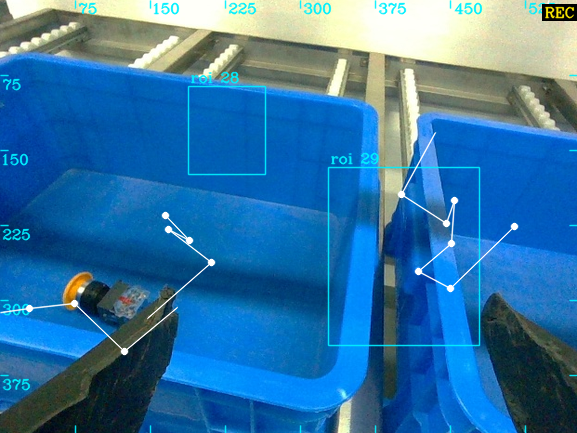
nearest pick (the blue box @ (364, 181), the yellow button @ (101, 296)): blue box
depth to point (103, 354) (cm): 7
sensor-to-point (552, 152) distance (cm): 39
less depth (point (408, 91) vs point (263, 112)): point (263, 112)
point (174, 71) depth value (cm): 83
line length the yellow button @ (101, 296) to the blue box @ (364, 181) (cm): 27
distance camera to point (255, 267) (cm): 43
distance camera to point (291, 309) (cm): 39
